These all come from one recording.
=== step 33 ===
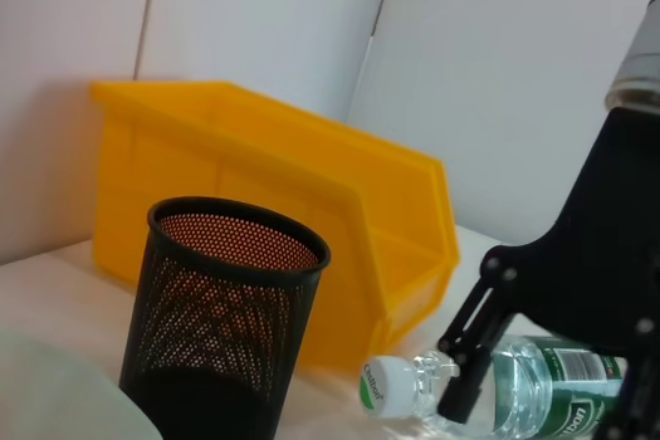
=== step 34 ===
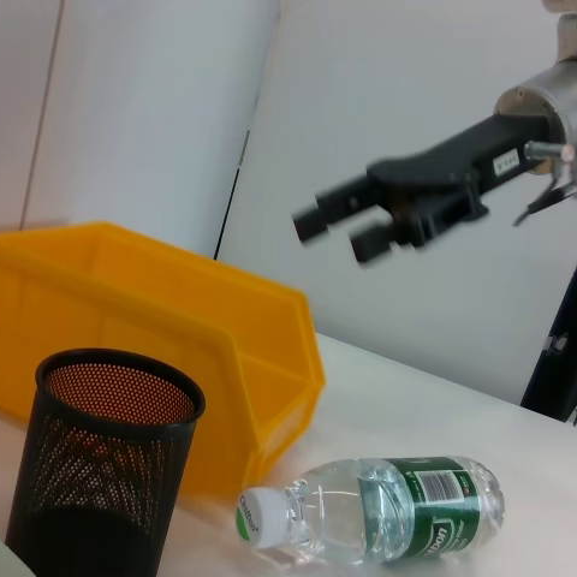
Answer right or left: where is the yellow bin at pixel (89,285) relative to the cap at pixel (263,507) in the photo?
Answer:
left
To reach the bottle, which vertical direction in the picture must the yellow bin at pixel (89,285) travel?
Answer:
down
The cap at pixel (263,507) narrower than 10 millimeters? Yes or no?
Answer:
no
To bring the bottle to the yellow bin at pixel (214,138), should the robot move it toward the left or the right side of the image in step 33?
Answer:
left
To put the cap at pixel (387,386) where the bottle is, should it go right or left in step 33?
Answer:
right
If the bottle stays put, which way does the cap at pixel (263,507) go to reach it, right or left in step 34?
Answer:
right
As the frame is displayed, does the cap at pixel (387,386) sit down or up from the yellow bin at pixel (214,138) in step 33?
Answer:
down
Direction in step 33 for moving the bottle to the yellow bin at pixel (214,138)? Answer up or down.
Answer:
up
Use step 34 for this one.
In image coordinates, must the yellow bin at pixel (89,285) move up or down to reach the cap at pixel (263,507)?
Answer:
down
